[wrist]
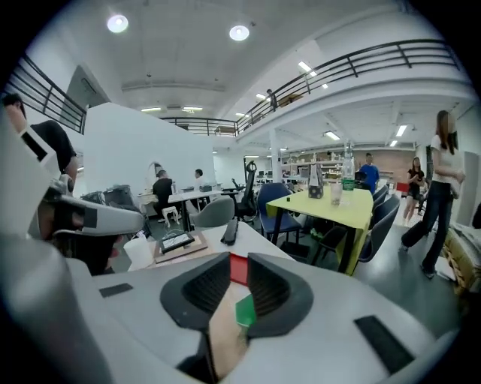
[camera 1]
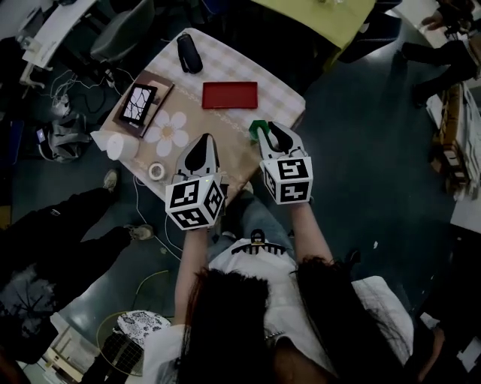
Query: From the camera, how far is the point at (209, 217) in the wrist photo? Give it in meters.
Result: 0.92 m
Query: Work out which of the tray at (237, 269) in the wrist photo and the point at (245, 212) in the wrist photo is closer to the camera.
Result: the tray at (237, 269) in the wrist photo
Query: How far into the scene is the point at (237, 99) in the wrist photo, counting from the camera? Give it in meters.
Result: 4.11 m
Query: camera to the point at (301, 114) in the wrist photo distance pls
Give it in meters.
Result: 2.32 m
